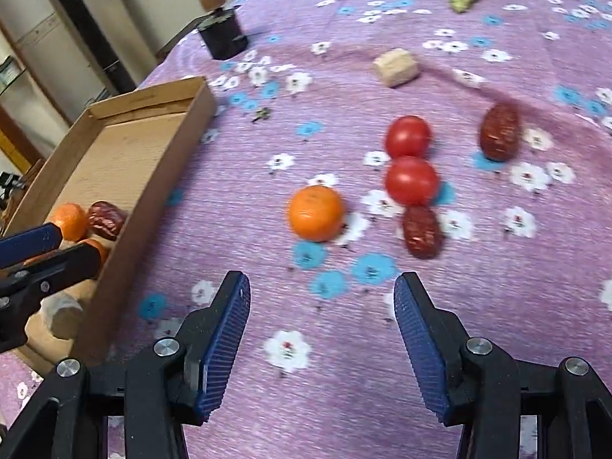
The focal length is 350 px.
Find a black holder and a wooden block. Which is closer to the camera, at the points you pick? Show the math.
Black holder: at (222, 30), depth ≈ 40.6 cm
Wooden block: at (396, 69), depth ≈ 26.9 cm
Depths: 26.9 < 40.6
Closer to the camera: wooden block
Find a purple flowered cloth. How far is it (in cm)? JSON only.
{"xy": [595, 309], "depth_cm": 13.0}
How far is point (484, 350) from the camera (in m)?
0.07
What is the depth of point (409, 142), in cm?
21.3
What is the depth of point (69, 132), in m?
0.36
